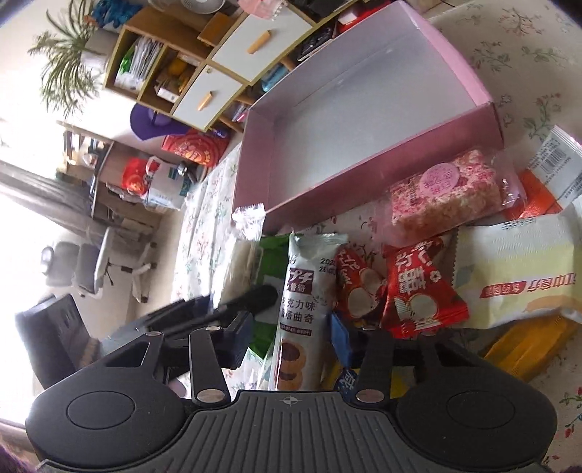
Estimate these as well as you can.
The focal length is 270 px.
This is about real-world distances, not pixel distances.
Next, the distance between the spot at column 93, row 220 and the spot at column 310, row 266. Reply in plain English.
The Euclidean distance from the spot at column 93, row 220 to the spot at column 310, row 266 measures 263.7 centimetres.
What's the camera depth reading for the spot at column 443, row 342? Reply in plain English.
The distance between the camera and the spot at column 443, row 342 comes out to 7.8 centimetres.
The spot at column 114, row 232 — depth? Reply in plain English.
The estimated depth of the spot at column 114, row 232 from the camera is 202.4 centimetres.
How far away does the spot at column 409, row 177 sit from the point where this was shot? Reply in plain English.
From where the picture was taken, the spot at column 409, row 177 is about 15.8 centimetres away.
